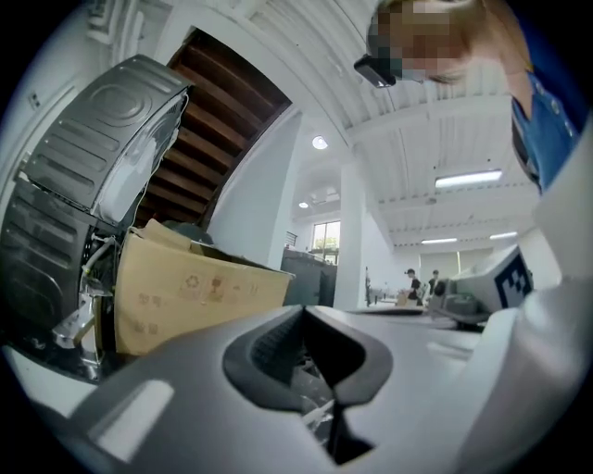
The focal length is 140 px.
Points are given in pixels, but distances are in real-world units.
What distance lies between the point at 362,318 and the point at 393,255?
528.4 centimetres

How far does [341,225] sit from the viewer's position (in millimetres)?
1531

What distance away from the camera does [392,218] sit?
343.4 cm

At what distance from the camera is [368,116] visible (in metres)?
1.28

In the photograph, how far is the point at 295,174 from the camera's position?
98.3cm

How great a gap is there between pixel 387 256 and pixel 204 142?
213.72 inches

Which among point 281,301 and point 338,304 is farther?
point 338,304

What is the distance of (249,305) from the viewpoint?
40.3cm

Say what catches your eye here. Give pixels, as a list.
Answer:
- silver machine (83, 185)

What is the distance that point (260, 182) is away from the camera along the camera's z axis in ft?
3.88

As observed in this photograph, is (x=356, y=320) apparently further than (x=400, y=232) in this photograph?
No

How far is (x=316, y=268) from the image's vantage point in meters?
1.28

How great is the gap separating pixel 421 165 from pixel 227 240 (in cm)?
293.3

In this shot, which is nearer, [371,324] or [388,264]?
[371,324]

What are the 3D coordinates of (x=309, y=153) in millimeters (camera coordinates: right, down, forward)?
(179, -1321, 2015)

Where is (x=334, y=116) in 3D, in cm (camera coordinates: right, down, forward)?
(39.0, -133.2, 123.7)

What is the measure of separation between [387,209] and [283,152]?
2.77 m

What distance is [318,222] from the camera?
3420 mm
